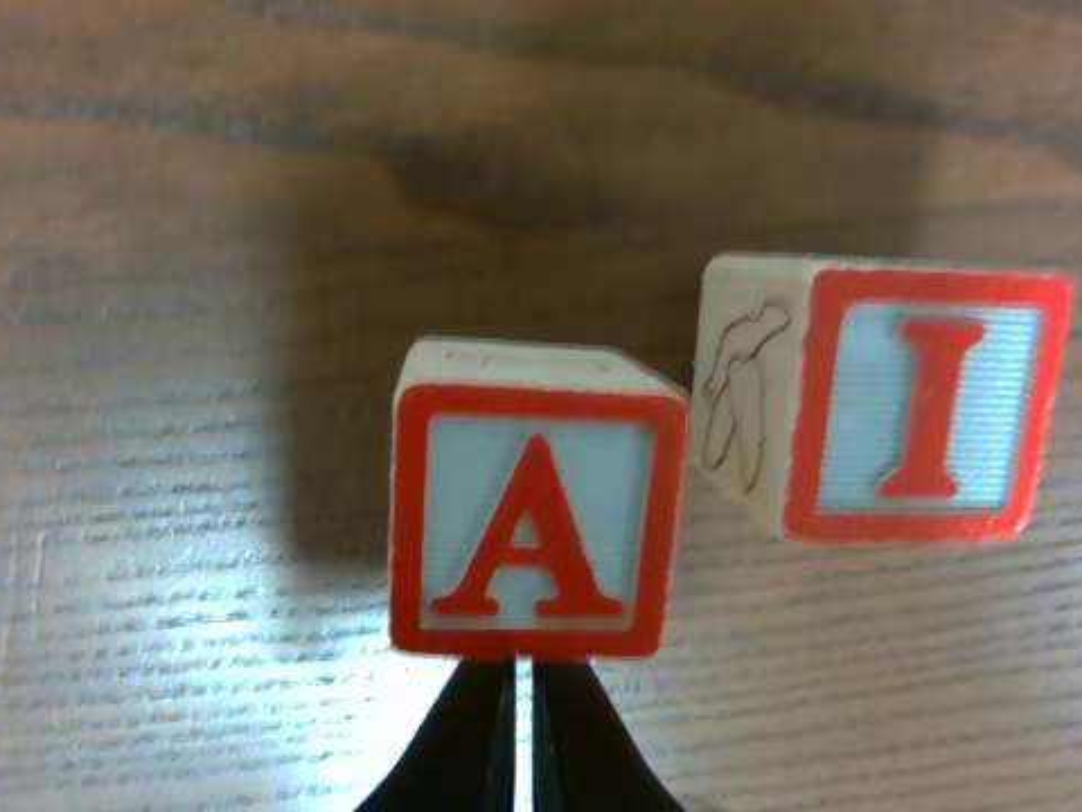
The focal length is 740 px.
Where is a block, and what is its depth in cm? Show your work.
Location: (537, 425)
Opposite edges: (392, 494), (678, 510)
Size in the image = sqrt((678 - 392)**2 + (510 - 494)**2) = 286 px
True size ~ 3.0 cm
Depth = focal length * true size / size in the image = 740 * 3.0 / 286 = 7.8 cm
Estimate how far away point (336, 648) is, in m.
0.11
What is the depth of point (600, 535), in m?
0.08
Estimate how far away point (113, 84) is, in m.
0.09
